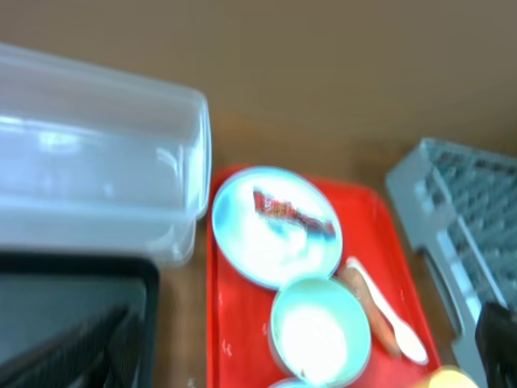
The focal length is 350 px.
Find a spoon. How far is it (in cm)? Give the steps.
Location: (408, 341)
Opposite edges: (353, 257), (422, 364)
Size in the image = √((422 − 353)² + (364 − 257)²) = 127 px
Real size ≈ 16.2 cm
Depth = focal length × real size / size in the image = 350 × 16.2 / 127 = 44.6 cm
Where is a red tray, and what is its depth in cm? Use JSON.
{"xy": [240, 365], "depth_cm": 36.2}
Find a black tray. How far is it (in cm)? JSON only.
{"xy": [35, 292], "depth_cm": 32.4}
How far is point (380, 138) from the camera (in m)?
0.699
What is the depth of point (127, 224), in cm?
31.6
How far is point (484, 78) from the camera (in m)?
0.617
